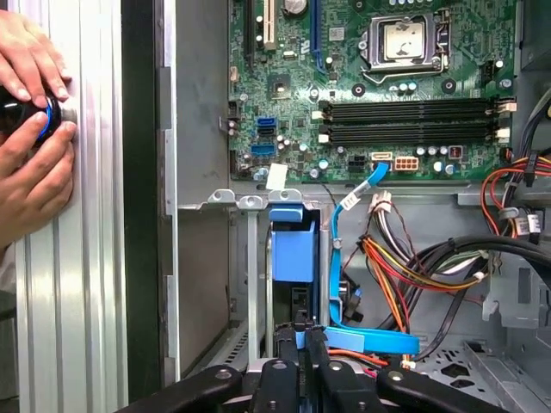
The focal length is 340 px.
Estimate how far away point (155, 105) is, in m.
0.173
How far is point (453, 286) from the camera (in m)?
0.241
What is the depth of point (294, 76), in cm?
31.6
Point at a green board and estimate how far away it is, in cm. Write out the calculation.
Position in the image: (480, 23)
Edges: (229, 91), (512, 91)
Size in pixels = 512 - 229 = 283 px
True size: about 24.7 cm
Depth = focal length * true size / size in pixels = 340 * 24.7 / 283 = 29.7 cm
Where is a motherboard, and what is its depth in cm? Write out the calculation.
Position in the image: (345, 86)
Edges: (229, 91), (513, 91)
Size in pixels = 513 - 229 = 284 px
True size: about 24.8 cm
Depth = focal length * true size / size in pixels = 340 * 24.8 / 284 = 29.7 cm
